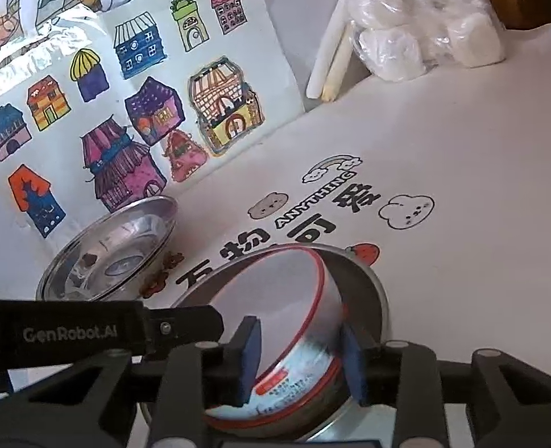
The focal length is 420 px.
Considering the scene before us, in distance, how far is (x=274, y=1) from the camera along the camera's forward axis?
483mm

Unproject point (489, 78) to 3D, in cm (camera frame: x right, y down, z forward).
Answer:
(25.1, -17.4, 43.3)

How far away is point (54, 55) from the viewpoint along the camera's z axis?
37.6cm

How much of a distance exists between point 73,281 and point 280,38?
1.241ft

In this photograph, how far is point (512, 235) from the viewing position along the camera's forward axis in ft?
0.784

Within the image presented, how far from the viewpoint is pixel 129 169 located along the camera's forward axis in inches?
18.08

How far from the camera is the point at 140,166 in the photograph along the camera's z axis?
465 millimetres

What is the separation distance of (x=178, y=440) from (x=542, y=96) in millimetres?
443

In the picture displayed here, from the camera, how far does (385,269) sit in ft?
0.873

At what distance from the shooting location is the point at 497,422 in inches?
2.30

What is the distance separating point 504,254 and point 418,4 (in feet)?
1.185

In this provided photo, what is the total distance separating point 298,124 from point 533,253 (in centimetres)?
35.6

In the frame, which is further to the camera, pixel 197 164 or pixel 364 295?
pixel 197 164

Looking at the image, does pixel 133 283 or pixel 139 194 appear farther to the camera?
pixel 139 194

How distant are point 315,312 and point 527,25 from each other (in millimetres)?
658

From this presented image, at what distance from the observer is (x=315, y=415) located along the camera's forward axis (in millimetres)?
134

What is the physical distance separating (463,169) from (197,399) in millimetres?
306

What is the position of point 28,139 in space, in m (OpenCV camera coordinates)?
(-0.265, -0.089, 0.388)

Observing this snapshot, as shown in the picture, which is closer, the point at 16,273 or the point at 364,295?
the point at 364,295

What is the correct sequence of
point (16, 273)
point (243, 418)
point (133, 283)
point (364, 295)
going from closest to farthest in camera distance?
1. point (243, 418)
2. point (364, 295)
3. point (133, 283)
4. point (16, 273)

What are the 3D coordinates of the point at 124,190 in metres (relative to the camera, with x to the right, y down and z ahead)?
(-0.173, -0.038, 0.462)

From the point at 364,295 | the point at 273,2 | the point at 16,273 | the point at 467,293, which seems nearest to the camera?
the point at 364,295

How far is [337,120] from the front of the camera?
491mm
